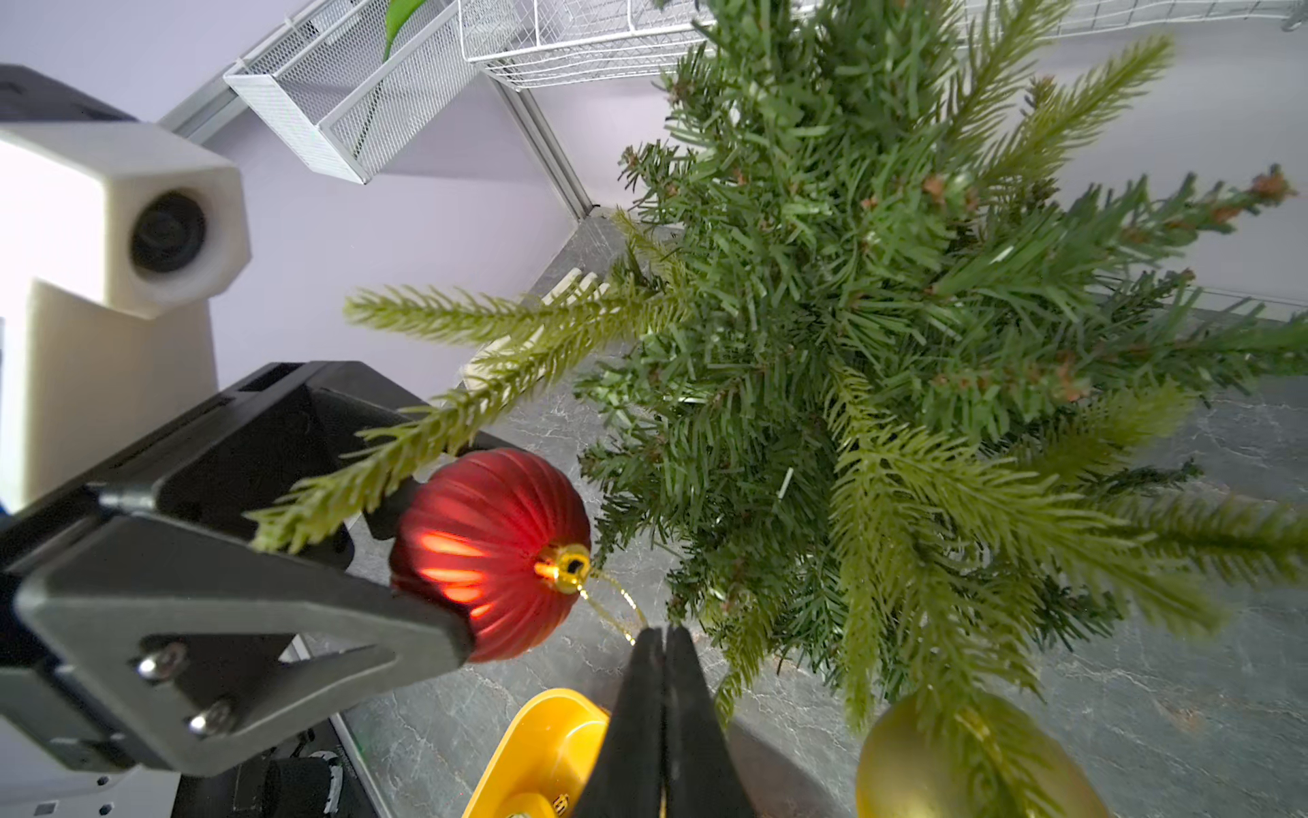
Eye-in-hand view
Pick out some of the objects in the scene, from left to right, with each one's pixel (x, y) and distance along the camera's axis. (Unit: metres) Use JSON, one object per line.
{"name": "white mesh basket", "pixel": [322, 83], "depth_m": 0.506}
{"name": "yellow plastic bin", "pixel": [545, 759], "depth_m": 0.385}
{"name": "green artificial christmas tree", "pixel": [885, 398], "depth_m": 0.151}
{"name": "green leaf", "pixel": [1071, 117], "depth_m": 0.143}
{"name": "green leaf", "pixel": [1099, 437], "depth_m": 0.155}

